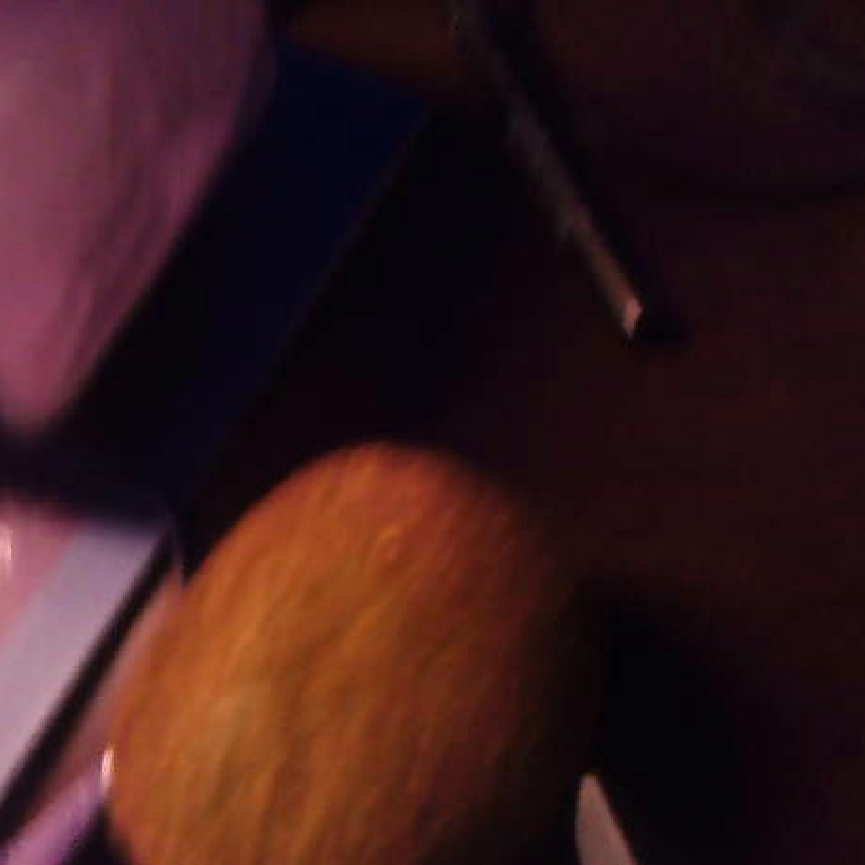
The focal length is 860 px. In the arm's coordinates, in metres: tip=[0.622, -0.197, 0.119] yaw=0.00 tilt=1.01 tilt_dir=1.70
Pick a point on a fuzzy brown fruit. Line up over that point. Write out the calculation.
Fuzzy brown fruit: at (356, 714)
Spot straight below the gripper: (248, 785)
Error right in the picture ≈ 0.013 m
Error up in the picture ≈ 0.007 m
Picture right, in the arm's axes = (cos(yaw), sin(yaw)) = (cos(0.00), sin(0.00)) = (1.000, 0.000)
Picture up, in the arm's axes = (-sin(yaw), cos(yaw)) = (0.000, 1.000)
Move = error right × picture right + error up × picture up = 0.013 × (1.000, 0.000) + 0.007 × (0.000, 1.000) = (0.013, 0.007) m
Target = tip + move = (0.622, -0.197) + (0.013, 0.007) = (0.635, -0.190) m
Distance to move = √(0.013² + 0.007²) = 0.015 m
Lined up before the move (within 0.02 m)? 0.015 < 0.02, so yes
